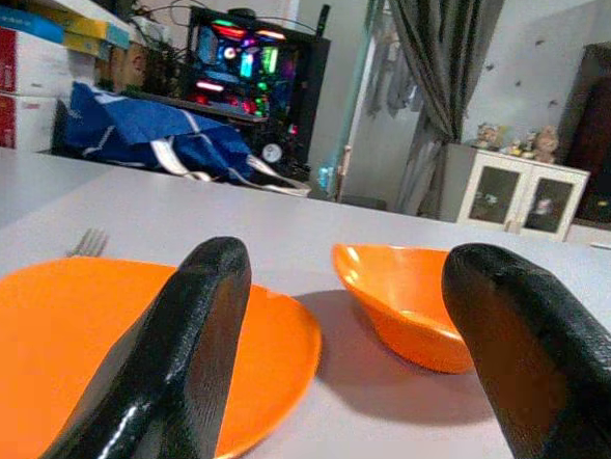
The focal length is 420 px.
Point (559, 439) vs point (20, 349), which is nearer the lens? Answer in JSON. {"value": "point (559, 439)"}
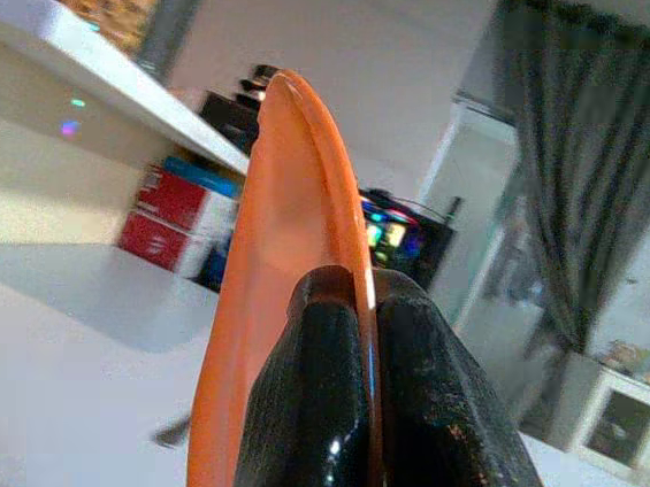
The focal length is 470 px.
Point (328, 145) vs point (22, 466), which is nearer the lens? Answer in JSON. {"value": "point (328, 145)"}
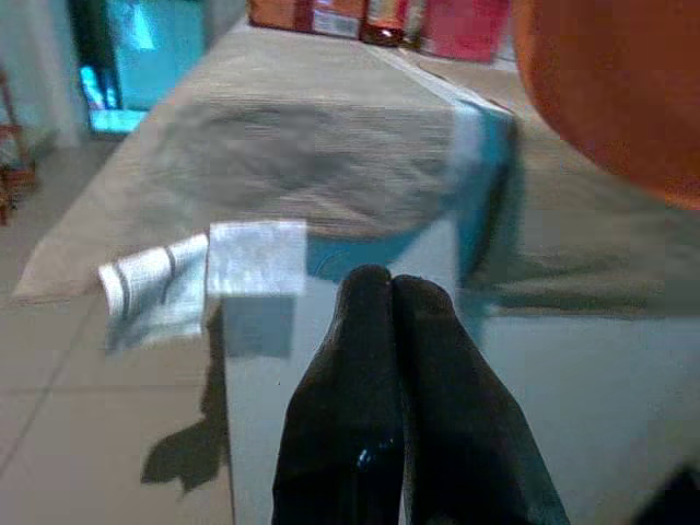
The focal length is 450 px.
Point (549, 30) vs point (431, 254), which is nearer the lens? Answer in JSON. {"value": "point (549, 30)"}
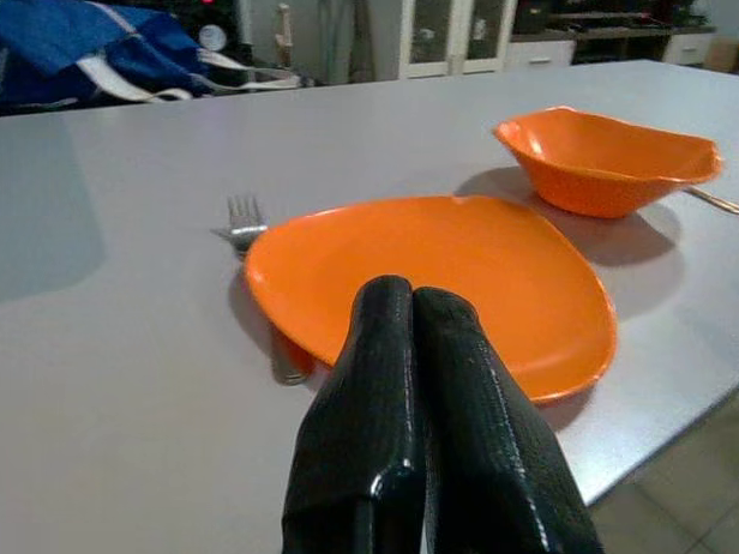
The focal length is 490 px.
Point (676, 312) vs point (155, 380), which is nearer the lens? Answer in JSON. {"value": "point (155, 380)"}
